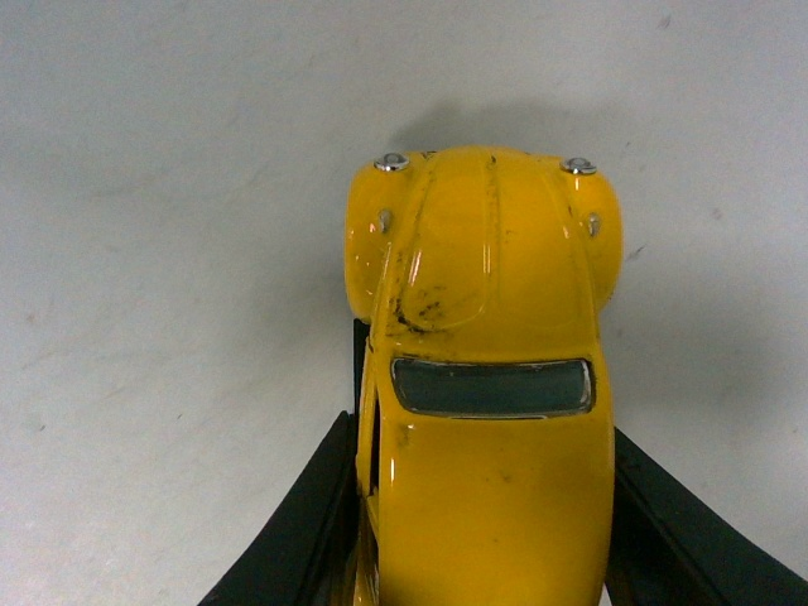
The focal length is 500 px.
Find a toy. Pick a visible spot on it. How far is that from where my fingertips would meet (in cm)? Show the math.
Where the fingertips would meet: at (443, 422), depth ≈ 10.0 cm
Toy: at (487, 380), depth ≈ 7.3 cm
Forward = object depth − fingertip depth = 7.3 − 10.0 = -2.7 cm
Right of the fingertips ≈ 0.4 cm
Down from the fingertips ≈ -1.2 cm
Total distance = √(forward² + right² + down²) = √((-2.7)² + 0.4² + (-1.2)²) = 3.0 cm
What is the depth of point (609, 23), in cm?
10.9
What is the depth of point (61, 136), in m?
0.096
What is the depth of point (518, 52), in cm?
10.5
